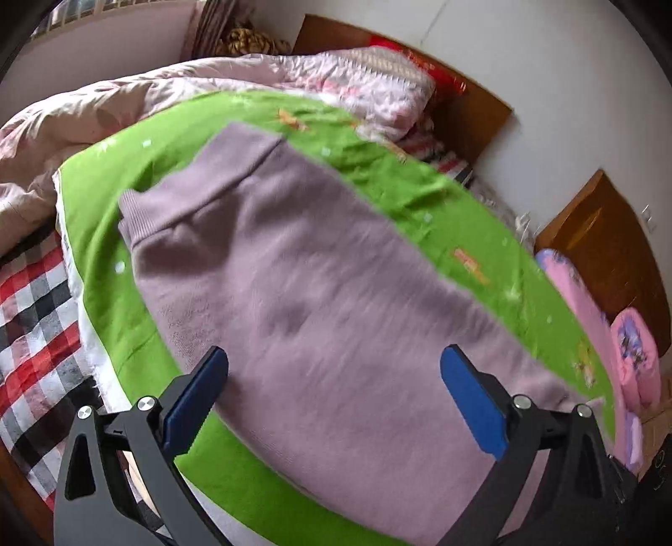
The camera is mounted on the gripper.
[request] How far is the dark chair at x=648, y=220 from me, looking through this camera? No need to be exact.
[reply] This photo doesn't show any dark chair.
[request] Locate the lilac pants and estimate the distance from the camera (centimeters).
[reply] x=319, y=294, 15 cm
